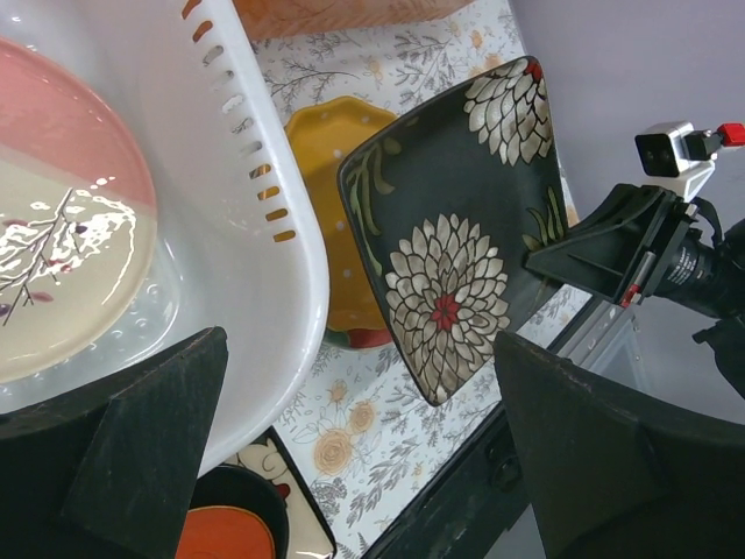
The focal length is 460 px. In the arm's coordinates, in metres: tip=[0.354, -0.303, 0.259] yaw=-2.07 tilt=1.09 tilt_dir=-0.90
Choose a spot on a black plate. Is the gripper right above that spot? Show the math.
Black plate: pixel (228, 486)
Spot straight below the gripper: (175, 327)
Offset right in the image ≈ 0.029 m
Offset up in the image ≈ -0.110 m
Image right, in the arm's axes = (cos(yaw), sin(yaw)) = (cos(-2.07), sin(-2.07)) = (-0.479, -0.878)
Image up, in the arm's axes = (-sin(yaw), cos(yaw)) = (0.878, -0.479)
Move = offset right × image right + offset up × image up = 0.029 × (-0.479, -0.878) + (-0.110) × (0.878, -0.479) = (-0.110, 0.027) m
New position = tip + move = (0.354, -0.303) + (-0.110, 0.027) = (0.244, -0.276) m
Length of the move = √((-0.110)² + 0.027²) = 0.113 m
Lined up (within 0.02 m)? 0.113 ≥ 0.02, so no
